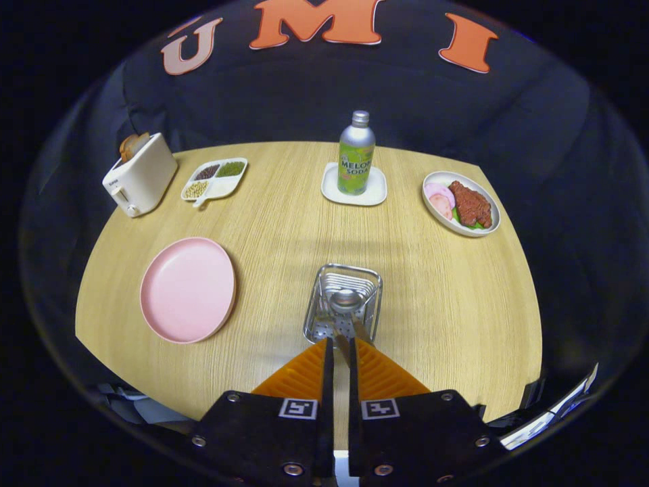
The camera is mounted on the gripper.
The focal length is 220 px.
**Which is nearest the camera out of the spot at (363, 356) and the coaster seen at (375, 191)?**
the spot at (363, 356)

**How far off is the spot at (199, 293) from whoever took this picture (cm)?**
32.5 cm

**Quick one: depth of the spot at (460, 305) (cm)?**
29.8 cm

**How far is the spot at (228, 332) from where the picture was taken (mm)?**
294 mm

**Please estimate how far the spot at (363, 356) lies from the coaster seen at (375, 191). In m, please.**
0.402 m

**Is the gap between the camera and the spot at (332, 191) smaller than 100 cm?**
yes

